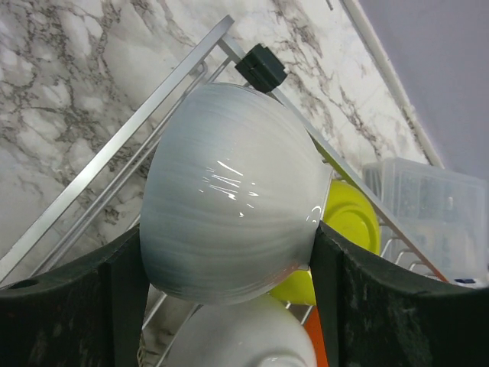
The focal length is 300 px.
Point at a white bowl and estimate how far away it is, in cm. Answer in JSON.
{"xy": [238, 183], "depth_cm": 10.9}
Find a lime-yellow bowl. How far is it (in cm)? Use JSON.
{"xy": [350, 215], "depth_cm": 22.1}
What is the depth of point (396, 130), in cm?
39.7
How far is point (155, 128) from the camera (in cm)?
25.3
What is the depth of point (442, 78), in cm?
37.5
